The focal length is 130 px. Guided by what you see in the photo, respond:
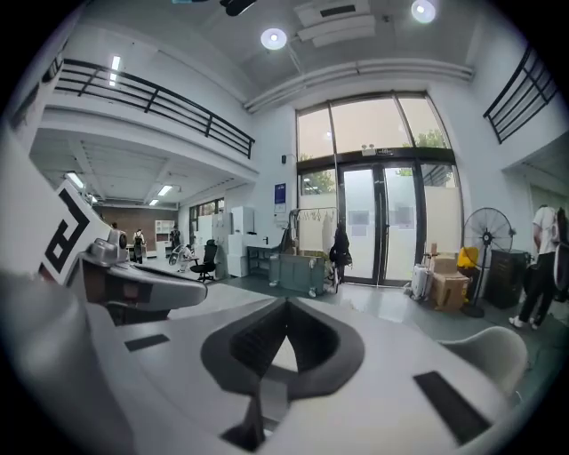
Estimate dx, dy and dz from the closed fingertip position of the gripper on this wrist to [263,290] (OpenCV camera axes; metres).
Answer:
(-0.427, 1.020, 2.189)

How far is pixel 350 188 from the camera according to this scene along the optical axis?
2.499 m

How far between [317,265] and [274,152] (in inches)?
108.23

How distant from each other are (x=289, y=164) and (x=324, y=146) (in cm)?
93.7

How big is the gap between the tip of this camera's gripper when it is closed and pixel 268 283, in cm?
271.1

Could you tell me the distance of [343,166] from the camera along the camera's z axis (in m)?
2.530

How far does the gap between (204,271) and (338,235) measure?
3229 mm

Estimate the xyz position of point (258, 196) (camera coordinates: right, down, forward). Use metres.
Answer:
(-0.723, -0.845, 3.209)

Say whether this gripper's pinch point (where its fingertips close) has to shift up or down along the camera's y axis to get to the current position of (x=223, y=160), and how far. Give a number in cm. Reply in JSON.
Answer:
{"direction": "up", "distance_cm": 149.7}

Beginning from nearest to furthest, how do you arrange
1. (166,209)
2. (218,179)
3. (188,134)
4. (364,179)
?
(188,134), (364,179), (218,179), (166,209)

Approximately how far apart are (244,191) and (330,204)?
223.3 cm

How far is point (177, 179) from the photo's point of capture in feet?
9.869

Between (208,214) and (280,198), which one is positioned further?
(208,214)

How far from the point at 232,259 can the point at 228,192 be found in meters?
2.073

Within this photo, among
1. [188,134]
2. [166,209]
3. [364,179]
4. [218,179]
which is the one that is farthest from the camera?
[166,209]

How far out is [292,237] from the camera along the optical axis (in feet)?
8.935

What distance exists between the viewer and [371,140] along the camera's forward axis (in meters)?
2.219

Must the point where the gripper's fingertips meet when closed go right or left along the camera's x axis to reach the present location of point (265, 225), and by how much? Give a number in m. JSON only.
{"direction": "left", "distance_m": 0.512}

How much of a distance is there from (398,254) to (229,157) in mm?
3821

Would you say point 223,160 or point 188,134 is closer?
point 188,134

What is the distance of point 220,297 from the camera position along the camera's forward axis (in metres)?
0.657

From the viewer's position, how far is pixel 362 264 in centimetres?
239.4

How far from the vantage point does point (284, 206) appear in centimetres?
285.4

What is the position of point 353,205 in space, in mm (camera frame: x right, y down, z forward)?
(1306, -503, 2481)

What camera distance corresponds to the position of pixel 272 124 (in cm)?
301.1

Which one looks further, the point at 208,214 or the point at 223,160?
the point at 208,214

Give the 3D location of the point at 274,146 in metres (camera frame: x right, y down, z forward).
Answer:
(-0.329, -2.101, 2.981)
